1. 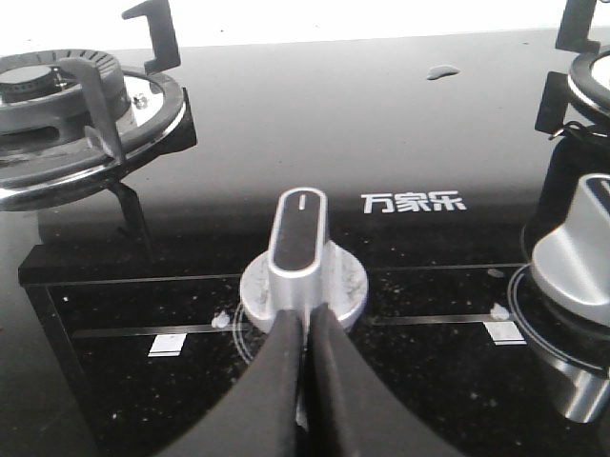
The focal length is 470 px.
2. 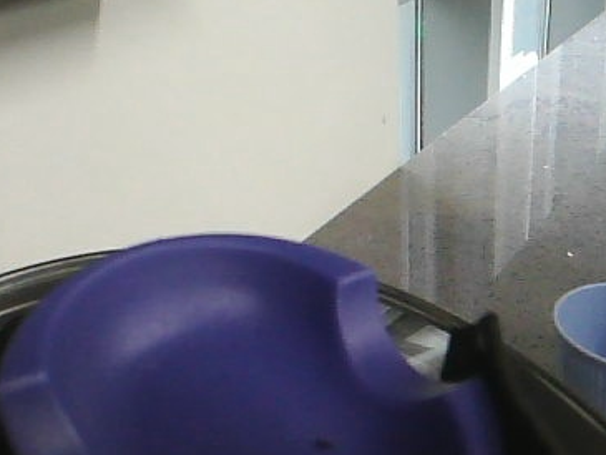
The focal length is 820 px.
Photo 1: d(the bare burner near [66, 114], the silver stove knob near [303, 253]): 20.8 cm
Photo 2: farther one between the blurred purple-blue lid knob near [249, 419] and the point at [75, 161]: The point at [75, 161]
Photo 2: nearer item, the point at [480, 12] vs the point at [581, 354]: The point at [581, 354]
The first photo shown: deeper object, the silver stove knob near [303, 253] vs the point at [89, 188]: The point at [89, 188]
